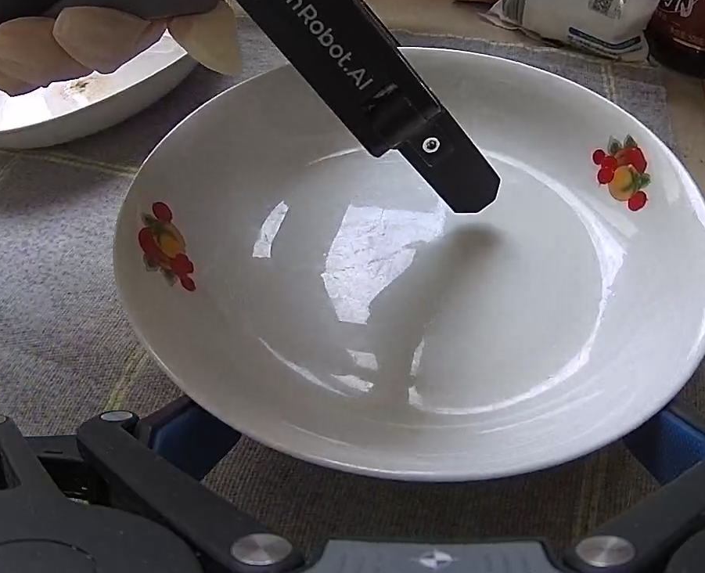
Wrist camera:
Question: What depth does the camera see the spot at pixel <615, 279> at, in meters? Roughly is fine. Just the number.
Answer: 0.15

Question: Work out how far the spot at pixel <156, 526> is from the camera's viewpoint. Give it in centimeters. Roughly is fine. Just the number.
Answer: 6

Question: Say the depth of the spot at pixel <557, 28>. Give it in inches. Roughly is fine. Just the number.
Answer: 12

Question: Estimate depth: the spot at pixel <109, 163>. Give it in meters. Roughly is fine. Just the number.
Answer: 0.26

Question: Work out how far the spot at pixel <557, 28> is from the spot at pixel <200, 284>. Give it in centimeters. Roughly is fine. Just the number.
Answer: 26

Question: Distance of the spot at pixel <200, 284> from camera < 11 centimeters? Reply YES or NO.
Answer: NO

